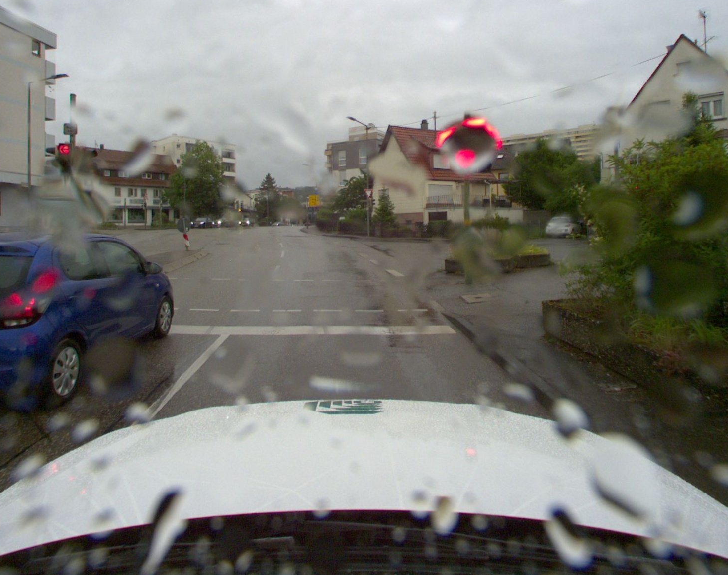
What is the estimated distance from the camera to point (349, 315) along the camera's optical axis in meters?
7.72

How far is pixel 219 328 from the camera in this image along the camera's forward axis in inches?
268

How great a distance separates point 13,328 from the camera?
12.2 feet

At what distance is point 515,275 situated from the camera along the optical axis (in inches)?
444

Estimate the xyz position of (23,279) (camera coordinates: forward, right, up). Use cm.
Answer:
(373, -272, 6)

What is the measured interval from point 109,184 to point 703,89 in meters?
74.4

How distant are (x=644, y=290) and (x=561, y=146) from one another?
4394 cm

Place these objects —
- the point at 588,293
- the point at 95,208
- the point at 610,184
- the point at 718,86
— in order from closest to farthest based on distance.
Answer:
the point at 610,184, the point at 588,293, the point at 718,86, the point at 95,208

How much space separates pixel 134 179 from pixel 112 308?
81568 mm

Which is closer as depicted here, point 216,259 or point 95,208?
point 216,259

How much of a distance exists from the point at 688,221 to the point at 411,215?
3495cm

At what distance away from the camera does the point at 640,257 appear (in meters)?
4.25

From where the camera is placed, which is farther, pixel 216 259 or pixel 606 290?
pixel 216 259

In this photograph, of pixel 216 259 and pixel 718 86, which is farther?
pixel 718 86

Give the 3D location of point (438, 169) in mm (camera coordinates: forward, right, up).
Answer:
(38337, 5927, 9451)

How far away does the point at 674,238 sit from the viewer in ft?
13.5

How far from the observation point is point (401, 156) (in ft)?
128

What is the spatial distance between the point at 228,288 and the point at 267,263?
5.43 meters

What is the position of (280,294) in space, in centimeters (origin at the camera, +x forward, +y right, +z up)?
(971, -168, -12)

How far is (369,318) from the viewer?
294 inches

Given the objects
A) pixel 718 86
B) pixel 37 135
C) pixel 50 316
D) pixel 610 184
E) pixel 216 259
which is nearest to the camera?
pixel 50 316

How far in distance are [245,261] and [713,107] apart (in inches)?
1003

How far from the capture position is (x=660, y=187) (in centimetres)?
383
